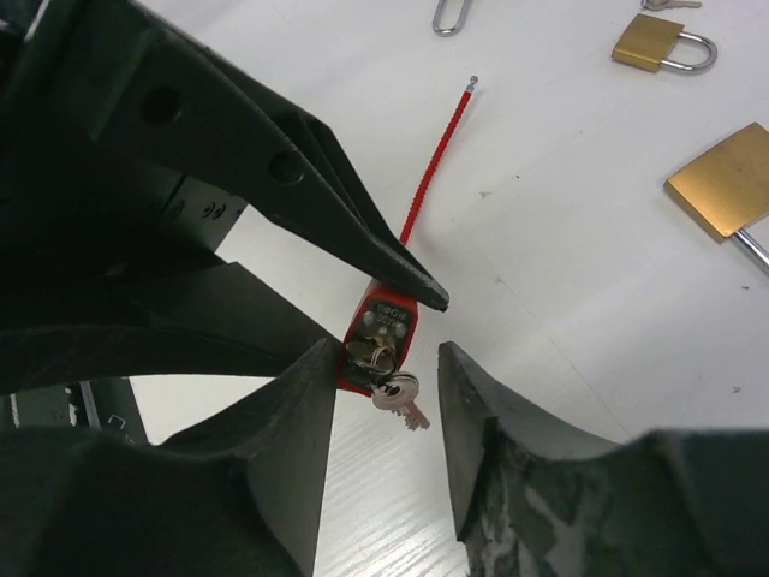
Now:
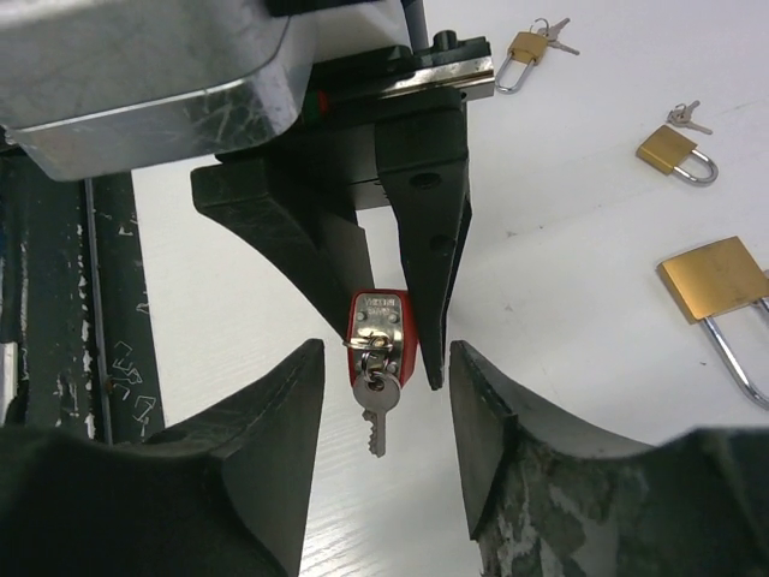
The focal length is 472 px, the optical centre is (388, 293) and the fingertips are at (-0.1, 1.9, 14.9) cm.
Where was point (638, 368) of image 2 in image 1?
[665, 312]
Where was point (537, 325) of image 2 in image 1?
[535, 291]
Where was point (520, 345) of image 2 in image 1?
[519, 320]
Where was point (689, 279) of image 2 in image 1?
[705, 191]
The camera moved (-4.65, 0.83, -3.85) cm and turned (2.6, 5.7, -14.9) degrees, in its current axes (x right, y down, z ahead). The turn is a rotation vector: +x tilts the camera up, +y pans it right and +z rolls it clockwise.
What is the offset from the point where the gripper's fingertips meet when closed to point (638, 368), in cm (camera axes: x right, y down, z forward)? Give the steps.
Match in image 1: (665, 312)
Lens distortion: small
Without the rotation = (665, 312) rotated by (-2.6, -5.7, 14.9) degrees = (591, 394)
Parallax in x = 591 − 638 = -47 px
Pixels from centre = 591 − 388 = 203 px
Depth = (focal length × move right − pixels from centre × move ahead) ÷ parallax = (472 × (-4.65) − 203 × (-3.85)) ÷ (-47) = (-2194.8 − (-781.55)) ÷ (-47) = -1413.25 ÷ (-47) = 30.1 cm
Right of the camera = (x − centre x) × depth ÷ focal length = (638 − 388) × 30.1 ÷ 472 = 15.9 cm
Down from the camera = (y − centre y) × depth ÷ focal length = (368 − 293) × 30.1 ÷ 472 = 4.8 cm
Offset = (right, down, depth) − fingertips = (15.9, 4.8, 30.1) − (-0.1, 1.9, 14.9) = (16.0, 2.9, 15.2) cm
Is that point where the fingertips would close? no
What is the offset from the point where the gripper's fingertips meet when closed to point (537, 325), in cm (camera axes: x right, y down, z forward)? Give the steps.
Match in image 1: (535, 291)
Lens distortion: small
Without the rotation = (535, 291) rotated by (-2.6, -5.7, 14.9) degrees = (479, 343)
Parallax in x = 479 − 537 = -58 px
Pixels from centre = 479 − 388 = 91 px
Depth = (focal length × move right − pixels from centre × move ahead) ÷ parallax = (472 × (-4.65) − 91 × (-3.85)) ÷ (-58) = (-2194.8 − (-350.35)) ÷ (-58) = -1844.45 ÷ (-58) = 31.8 cm
Right of the camera = (x − centre x) × depth ÷ focal length = (537 − 388) × 31.8 ÷ 472 = 10.0 cm
Down from the camera = (y − centre y) × depth ÷ focal length = (325 − 293) × 31.8 ÷ 472 = 2.2 cm
Offset = (right, down, depth) − fingertips = (10.0, 2.2, 31.8) − (-0.1, 1.9, 14.9) = (10.1, 0.3, 16.9) cm
Is that point where the fingertips would close? no
